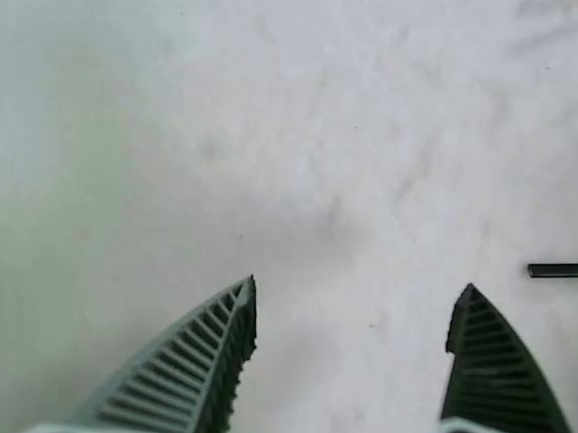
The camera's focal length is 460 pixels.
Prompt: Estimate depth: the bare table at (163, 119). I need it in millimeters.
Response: 156

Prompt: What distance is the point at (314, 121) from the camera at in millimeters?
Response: 155

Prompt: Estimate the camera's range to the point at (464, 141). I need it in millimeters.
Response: 153

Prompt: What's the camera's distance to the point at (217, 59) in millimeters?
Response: 157

